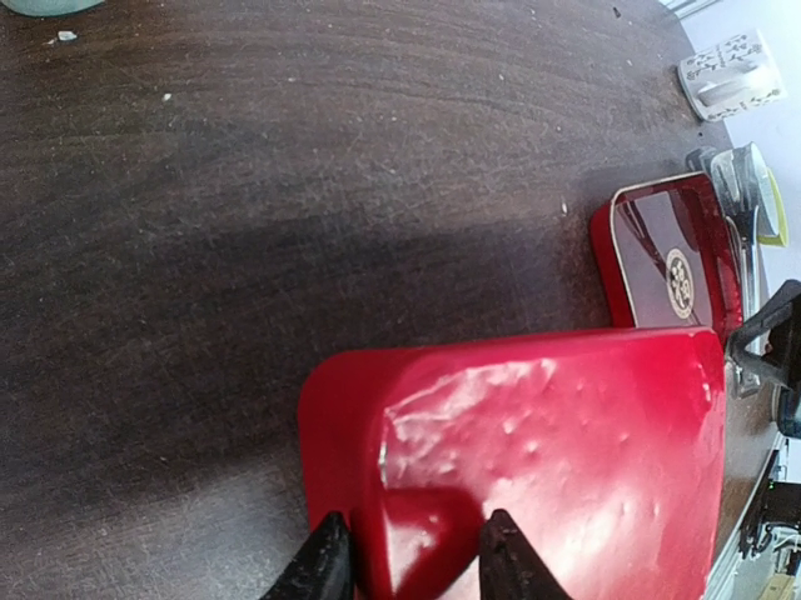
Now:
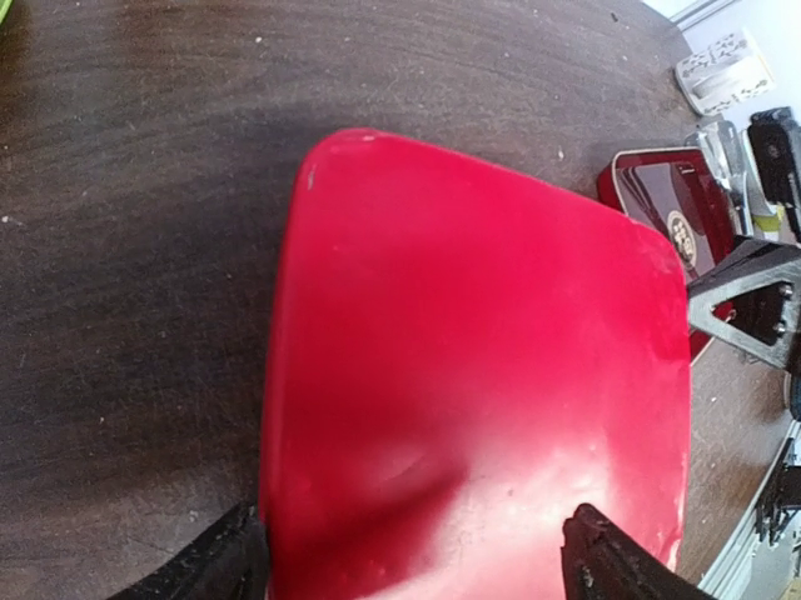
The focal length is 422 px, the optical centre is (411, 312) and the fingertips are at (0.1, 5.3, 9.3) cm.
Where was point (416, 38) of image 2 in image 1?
[386, 66]
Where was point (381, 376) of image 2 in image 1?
out of view
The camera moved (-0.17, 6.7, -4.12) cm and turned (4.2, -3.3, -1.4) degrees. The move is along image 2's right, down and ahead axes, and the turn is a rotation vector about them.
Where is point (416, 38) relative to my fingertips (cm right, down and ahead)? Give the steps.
Match in image 1: (386, 66)
Lens distortion: too large to triangulate
Estimated depth: about 21.8 cm
Right of the camera: about 0.3 cm
Down from the camera: about -16.6 cm
Offset = (right, down, depth) - fingertips = (0.3, -16.6, 21.8) - (0.1, 5.3, 9.3) = (0.2, -21.9, 12.5) cm
If I closed now, would that point be between the fingertips? no
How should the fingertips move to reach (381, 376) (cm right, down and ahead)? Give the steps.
Match in image 1: out of view, so can't triangulate
Estimated depth: about 10.9 cm
Right of the camera = (x - centre x) * depth / focal length = (381 - 411) * 10.9 / 422 = -0.8 cm
Down from the camera = (y - centre y) * depth / focal length = (376 - 312) * 10.9 / 422 = 1.7 cm
Offset = (right, down, depth) - fingertips = (-0.8, 1.7, 10.9) - (0.1, 5.3, 9.3) = (-0.9, -3.6, 1.6) cm
If I closed now, would that point be between the fingertips? no
